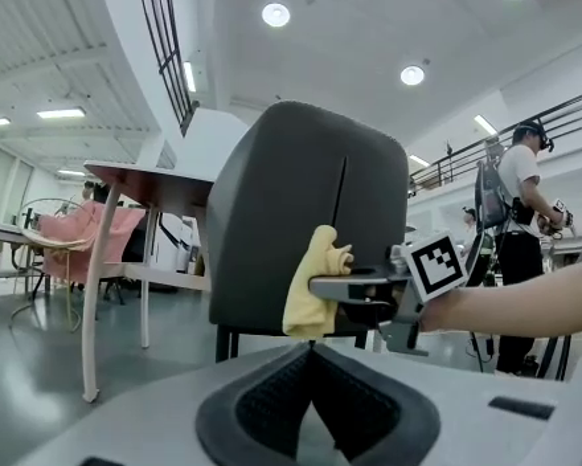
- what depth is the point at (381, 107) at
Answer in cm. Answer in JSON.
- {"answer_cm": 541.8}
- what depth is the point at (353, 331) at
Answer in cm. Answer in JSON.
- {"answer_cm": 40.1}
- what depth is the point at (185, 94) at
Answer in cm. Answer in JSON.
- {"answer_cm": 348.0}
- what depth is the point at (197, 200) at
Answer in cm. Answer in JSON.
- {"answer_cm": 71.1}
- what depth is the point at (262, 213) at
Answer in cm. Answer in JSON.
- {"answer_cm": 31.3}
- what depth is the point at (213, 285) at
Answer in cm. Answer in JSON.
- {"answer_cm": 31.3}
